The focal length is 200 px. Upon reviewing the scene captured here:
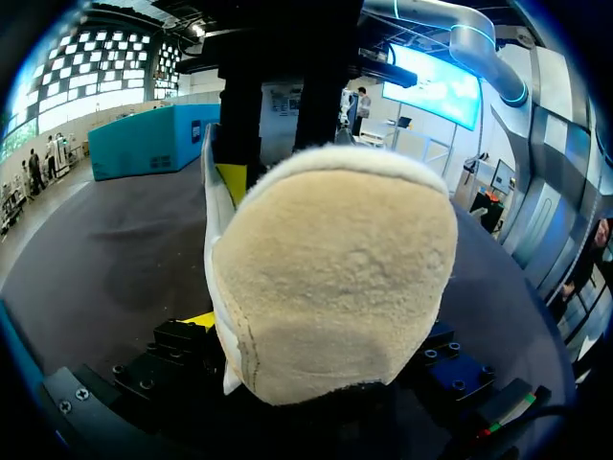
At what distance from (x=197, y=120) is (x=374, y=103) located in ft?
13.412

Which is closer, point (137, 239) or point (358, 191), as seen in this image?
point (358, 191)

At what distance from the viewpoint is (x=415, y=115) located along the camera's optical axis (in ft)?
9.543

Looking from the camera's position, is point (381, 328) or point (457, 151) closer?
point (381, 328)

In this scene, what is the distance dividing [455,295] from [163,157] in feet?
1.690

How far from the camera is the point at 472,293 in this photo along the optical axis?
16.0 cm

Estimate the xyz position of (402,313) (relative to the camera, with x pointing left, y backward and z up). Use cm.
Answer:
(-2.6, -4.6, -2.1)

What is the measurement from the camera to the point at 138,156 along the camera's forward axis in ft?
0.979

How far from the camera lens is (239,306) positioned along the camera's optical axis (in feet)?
0.162

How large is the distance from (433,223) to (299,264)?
0.034 meters

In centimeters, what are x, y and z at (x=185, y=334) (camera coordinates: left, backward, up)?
(4.4, -5.9, -3.7)

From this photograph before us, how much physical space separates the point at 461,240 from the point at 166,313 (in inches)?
15.02

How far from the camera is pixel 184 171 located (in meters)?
0.347

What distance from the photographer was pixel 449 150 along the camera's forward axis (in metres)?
2.308

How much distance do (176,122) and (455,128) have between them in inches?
94.88

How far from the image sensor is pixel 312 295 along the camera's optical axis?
45 millimetres

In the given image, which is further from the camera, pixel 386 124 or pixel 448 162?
pixel 386 124

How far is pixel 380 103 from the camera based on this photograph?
321.1cm

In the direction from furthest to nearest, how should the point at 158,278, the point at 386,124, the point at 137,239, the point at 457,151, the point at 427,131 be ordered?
the point at 386,124
the point at 427,131
the point at 457,151
the point at 137,239
the point at 158,278

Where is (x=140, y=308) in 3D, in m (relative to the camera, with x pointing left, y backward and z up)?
(0.125, -0.108, -0.056)

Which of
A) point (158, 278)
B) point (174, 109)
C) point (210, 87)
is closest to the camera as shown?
point (158, 278)

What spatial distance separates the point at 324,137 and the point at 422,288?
0.091 metres

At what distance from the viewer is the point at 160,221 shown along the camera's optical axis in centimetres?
19.9
